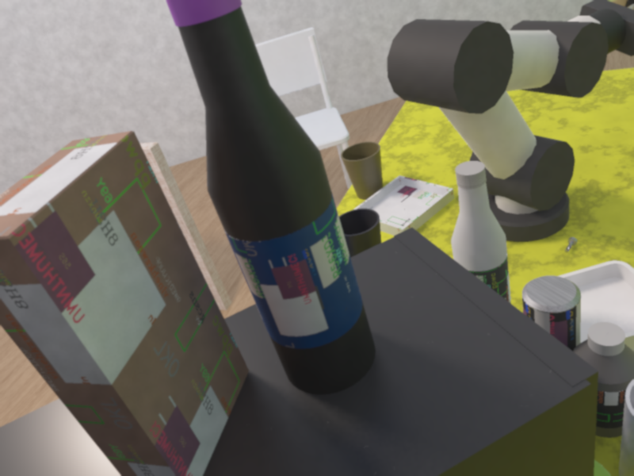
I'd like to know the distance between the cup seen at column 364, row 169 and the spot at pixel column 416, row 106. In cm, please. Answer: 43.9 centimetres
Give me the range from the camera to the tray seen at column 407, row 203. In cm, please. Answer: 96.5 centimetres
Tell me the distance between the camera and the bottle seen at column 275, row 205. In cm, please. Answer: 24.7 centimetres
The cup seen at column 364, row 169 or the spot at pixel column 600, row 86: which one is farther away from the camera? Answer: the spot at pixel column 600, row 86
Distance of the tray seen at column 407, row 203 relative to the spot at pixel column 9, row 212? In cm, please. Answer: 80.9 centimetres
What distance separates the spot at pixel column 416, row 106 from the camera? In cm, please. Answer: 132.6 centimetres
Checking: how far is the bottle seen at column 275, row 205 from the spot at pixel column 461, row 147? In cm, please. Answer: 91.7 centimetres
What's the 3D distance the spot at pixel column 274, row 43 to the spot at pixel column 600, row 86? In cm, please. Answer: 163.8 centimetres
